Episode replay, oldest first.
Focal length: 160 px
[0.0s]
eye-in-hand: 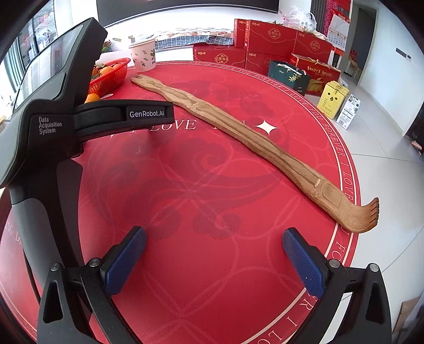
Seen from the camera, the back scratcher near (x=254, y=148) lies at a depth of six inches.
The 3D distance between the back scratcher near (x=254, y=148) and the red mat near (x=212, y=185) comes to two inches.
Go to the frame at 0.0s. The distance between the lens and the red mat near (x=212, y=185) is five inches.
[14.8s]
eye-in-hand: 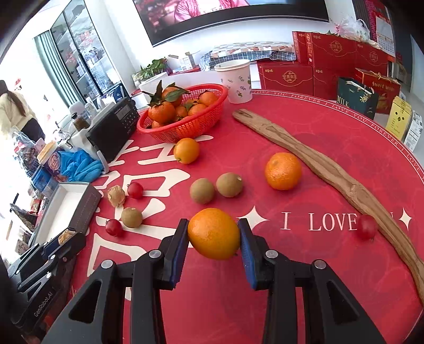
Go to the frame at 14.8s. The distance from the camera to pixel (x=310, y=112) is nine inches.
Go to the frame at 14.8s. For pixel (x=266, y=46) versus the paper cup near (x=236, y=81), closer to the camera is the paper cup near (x=236, y=81).
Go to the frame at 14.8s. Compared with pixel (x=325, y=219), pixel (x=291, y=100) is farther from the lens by six inches.
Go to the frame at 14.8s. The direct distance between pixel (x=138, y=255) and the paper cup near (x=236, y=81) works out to twelve inches.
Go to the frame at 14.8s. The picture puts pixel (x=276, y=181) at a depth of five inches.
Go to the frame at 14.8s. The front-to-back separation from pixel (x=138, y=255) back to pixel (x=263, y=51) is thirty-two inches.
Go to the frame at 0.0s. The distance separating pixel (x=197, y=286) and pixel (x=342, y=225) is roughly five inches.
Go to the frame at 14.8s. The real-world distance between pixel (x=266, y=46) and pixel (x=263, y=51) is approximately three inches.
